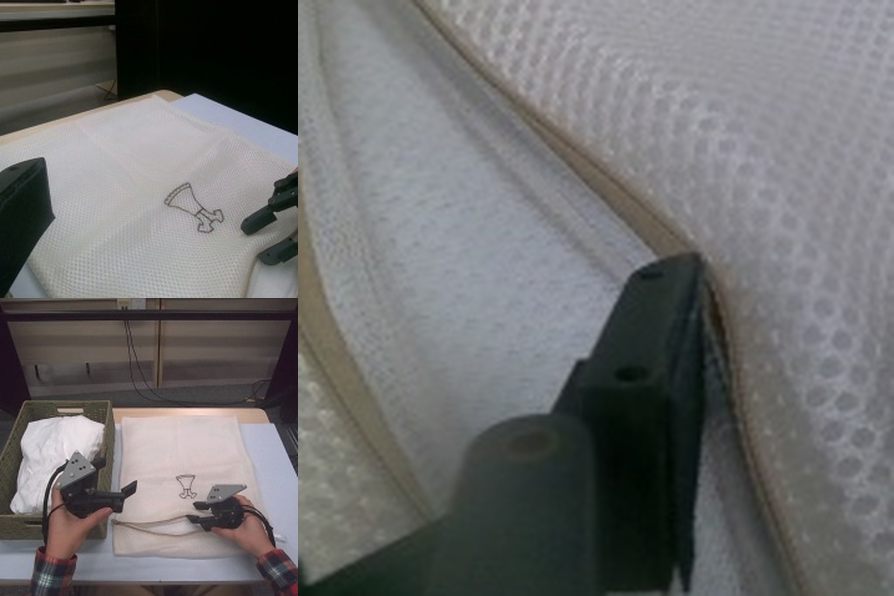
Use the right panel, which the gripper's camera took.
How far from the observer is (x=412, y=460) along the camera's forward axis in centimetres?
10.0

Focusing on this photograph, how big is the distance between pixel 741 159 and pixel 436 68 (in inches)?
2.34

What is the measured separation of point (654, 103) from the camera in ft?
0.36

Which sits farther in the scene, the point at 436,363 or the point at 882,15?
the point at 882,15

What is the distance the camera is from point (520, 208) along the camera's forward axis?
0.12 m

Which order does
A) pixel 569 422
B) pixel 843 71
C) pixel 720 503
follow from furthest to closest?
pixel 843 71, pixel 720 503, pixel 569 422

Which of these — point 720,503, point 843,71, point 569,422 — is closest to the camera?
point 569,422

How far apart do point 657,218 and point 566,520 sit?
0.177 feet

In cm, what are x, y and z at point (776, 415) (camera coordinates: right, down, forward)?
(2.1, 1.4, 8.7)

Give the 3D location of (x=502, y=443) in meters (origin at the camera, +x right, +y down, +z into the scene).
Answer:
(-0.007, 0.012, 0.068)

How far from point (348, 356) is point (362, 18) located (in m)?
0.07

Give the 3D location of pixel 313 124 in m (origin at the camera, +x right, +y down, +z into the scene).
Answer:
(-0.043, -0.028, 0.132)

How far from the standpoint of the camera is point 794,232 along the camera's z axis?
9.5 cm

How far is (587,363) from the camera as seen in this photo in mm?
78

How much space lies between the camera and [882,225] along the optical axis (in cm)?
9.8

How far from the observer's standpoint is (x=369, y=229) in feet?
0.38

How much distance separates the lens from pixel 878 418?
0.08m

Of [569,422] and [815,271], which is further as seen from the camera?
[815,271]

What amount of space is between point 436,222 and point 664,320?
4.8 centimetres

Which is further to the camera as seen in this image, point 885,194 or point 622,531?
point 885,194

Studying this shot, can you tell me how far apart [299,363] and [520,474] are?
0.185 ft

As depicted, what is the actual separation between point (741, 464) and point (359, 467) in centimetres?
4.7

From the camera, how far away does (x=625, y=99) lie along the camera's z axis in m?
0.11
